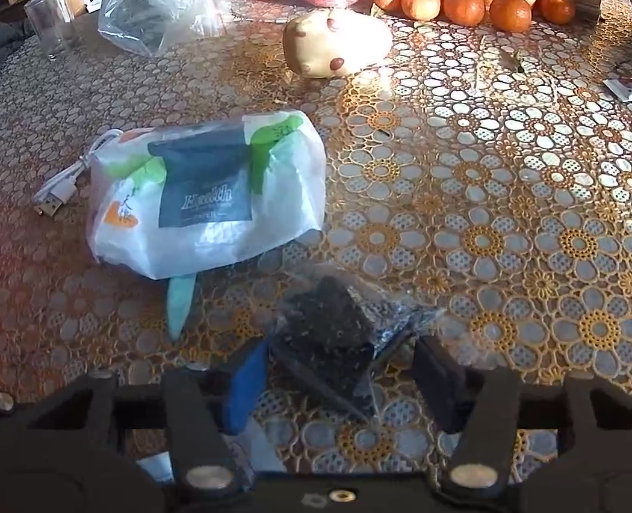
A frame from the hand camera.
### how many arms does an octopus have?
An octopus has eight arms.

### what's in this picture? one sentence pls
A black gripper faces a small clear bag of dark material on a table with a gold floral lace-pattern cover, with a white plastic pack, a cable and some orange fruit further back.

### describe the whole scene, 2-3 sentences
The view looks over a table covered with a shiny floral lace-pattern cloth, with sunlight falling on the far right side. Several items are spread over it, including packaging, a cable, a cream rounded object with reddish spots and a row of orange fruit at the back. The dark jaws of a gripper fill the bottom edge.

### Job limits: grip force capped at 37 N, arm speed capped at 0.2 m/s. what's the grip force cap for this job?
37 N

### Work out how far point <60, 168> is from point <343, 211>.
About 215 millimeters

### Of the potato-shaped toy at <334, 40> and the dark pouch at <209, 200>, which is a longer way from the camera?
The potato-shaped toy

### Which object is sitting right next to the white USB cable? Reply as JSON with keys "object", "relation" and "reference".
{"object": "white plastic pack with a dark label", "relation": "next to", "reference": "white USB cable"}

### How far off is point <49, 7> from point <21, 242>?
About 326 millimeters

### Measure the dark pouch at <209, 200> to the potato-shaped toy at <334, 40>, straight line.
About 149 millimeters

